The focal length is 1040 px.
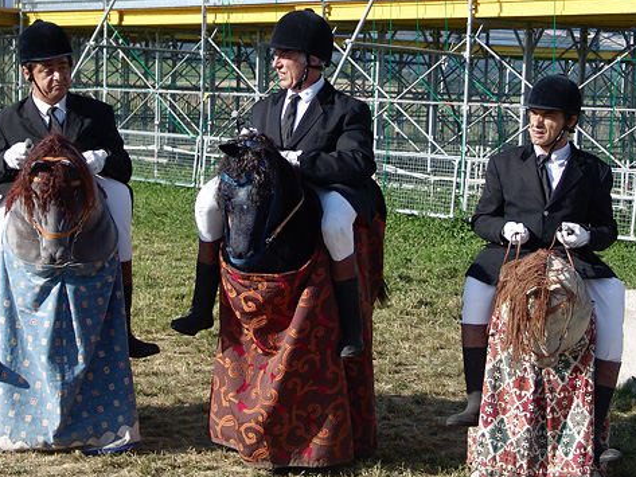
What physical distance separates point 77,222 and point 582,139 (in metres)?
17.0

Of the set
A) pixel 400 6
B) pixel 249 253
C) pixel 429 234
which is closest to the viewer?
pixel 249 253

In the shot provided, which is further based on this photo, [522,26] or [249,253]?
[522,26]

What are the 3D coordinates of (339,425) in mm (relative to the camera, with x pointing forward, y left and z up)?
(4146, -86, -745)

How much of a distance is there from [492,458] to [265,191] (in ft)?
4.37

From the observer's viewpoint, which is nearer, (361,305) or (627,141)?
(361,305)

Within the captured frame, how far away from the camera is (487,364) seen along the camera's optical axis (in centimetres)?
399

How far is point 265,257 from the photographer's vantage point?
398 cm

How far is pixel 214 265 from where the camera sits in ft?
14.0

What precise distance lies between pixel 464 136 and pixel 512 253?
8283 millimetres

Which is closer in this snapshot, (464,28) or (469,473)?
(469,473)

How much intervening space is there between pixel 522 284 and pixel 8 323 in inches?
81.2

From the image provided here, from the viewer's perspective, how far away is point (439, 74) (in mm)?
21011

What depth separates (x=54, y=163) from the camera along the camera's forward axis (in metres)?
4.08

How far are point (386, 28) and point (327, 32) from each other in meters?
12.7

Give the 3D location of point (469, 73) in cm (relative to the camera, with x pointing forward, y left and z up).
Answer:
(1304, -190, 206)

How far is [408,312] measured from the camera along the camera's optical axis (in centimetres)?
718

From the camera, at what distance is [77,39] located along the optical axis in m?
22.1

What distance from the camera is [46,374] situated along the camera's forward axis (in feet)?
13.7

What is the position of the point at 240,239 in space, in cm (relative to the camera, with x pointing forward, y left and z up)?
(389, 29, -1)

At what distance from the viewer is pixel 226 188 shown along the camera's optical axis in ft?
12.8

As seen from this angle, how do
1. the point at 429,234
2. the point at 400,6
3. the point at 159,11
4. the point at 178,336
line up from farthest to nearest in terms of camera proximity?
the point at 159,11, the point at 400,6, the point at 429,234, the point at 178,336

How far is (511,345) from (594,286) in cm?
45
